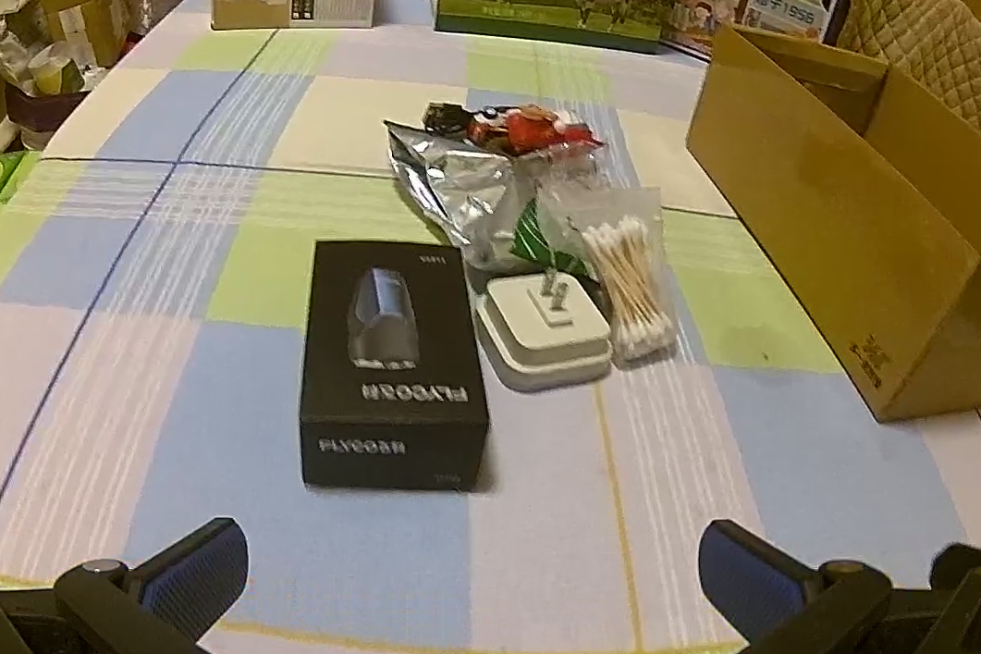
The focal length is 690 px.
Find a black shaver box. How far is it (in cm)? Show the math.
Pixel: (391, 411)
Endpoints: (304, 363), (480, 367)
Apparent size = sqrt((480 - 304)^2 + (367 - 363)^2) = 176 px
Actual size ≈ 7.6 cm
Depth = focal length * actual size / apparent size = 690 * 7.6 / 176 = 29.8 cm
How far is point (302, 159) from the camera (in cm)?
49.1
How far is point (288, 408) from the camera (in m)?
0.326
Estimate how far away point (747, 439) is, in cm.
35.1
